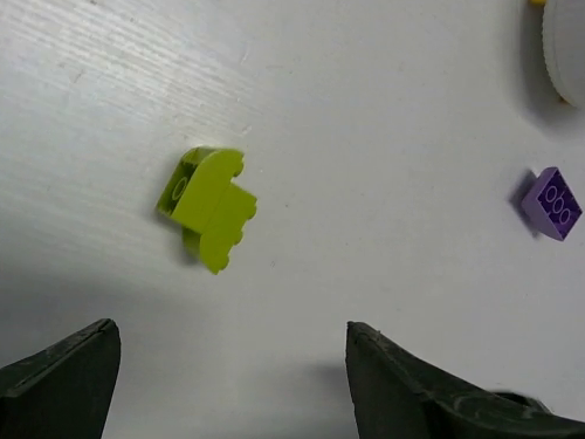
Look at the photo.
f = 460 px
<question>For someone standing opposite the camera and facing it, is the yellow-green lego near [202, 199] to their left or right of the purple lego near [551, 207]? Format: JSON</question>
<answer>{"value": "right"}</answer>
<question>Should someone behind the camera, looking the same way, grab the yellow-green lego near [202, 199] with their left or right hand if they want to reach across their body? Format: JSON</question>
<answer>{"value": "right"}</answer>
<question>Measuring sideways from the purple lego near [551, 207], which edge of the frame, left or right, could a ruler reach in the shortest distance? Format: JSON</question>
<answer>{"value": "right"}</answer>
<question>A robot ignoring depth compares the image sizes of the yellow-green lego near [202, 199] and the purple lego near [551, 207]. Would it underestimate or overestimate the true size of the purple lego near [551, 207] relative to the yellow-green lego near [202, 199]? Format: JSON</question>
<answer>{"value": "underestimate"}</answer>
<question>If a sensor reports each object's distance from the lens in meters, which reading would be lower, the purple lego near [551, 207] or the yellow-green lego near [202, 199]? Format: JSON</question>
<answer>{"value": "the yellow-green lego"}</answer>
